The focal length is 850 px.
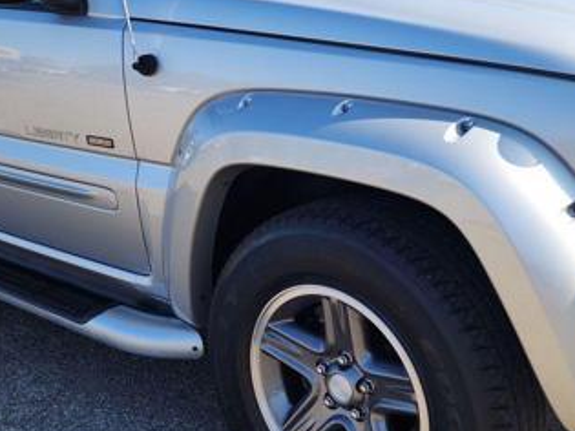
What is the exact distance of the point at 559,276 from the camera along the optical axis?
1649 millimetres

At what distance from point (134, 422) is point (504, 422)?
146 centimetres

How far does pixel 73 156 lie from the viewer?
102 inches

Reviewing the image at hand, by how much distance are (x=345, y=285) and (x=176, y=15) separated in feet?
2.88

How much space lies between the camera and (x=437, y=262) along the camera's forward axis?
1836mm

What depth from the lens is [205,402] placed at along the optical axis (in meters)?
2.99

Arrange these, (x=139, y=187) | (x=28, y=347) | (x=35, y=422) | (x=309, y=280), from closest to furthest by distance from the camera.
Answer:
(x=309, y=280)
(x=139, y=187)
(x=35, y=422)
(x=28, y=347)

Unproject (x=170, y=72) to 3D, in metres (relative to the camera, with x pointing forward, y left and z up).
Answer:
(2.26, 0.31, 0.39)

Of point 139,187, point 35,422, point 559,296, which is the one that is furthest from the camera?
point 35,422

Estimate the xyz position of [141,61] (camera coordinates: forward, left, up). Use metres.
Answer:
(2.30, 0.40, 0.42)

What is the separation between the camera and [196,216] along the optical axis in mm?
2275

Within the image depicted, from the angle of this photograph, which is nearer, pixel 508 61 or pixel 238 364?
pixel 508 61

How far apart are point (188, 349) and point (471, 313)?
0.88 metres

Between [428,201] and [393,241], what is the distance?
0.15 meters

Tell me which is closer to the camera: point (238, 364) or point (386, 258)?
point (386, 258)

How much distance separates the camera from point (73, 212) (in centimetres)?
268

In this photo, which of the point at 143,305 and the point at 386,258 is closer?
the point at 386,258

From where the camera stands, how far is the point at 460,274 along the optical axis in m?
1.83

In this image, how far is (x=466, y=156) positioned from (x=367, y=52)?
378 mm

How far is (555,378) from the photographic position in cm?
175

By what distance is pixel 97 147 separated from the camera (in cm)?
252

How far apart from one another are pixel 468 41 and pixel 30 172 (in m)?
1.57

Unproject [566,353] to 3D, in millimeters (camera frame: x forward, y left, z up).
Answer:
(1708, -562, -276)
